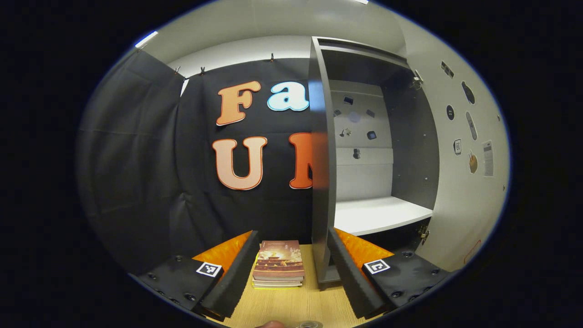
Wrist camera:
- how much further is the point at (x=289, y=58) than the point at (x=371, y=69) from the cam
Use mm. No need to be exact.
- Close to 385 mm.
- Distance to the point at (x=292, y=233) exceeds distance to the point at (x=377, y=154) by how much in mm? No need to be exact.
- Roughly 182 mm farther from the camera.
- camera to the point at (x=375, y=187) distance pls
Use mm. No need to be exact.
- The point at (x=375, y=187) sits about 537 mm away.
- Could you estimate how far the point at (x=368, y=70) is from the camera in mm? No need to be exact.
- Roughly 405 mm.
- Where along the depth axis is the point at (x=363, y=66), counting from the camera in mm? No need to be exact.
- Close to 376 mm.
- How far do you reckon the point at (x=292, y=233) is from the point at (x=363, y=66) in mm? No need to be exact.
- ~953 mm
